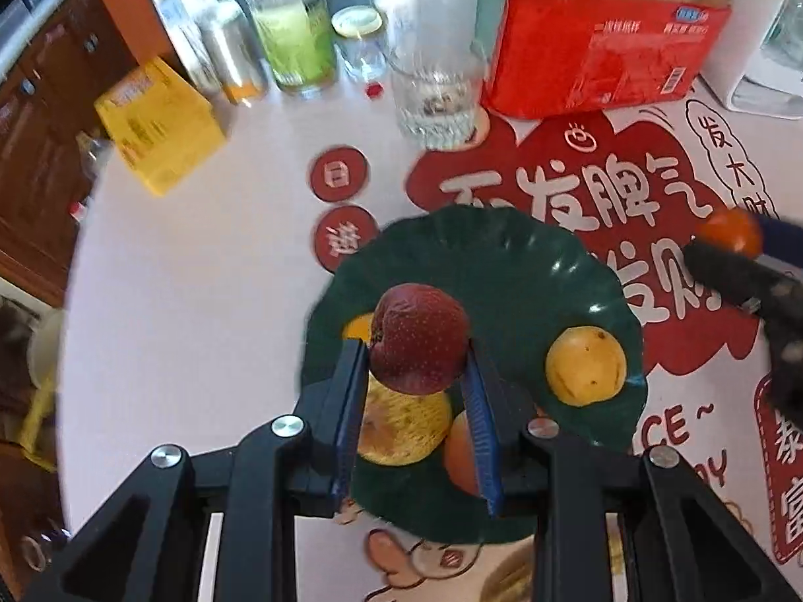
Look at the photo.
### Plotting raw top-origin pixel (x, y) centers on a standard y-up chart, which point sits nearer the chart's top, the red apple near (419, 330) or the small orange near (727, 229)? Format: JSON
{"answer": "the red apple"}

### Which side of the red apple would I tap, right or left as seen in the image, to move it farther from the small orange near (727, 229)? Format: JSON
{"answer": "right"}

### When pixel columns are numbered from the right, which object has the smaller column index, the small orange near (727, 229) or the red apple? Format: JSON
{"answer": "the small orange"}

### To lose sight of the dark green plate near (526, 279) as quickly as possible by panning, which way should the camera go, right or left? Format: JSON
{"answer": "left"}

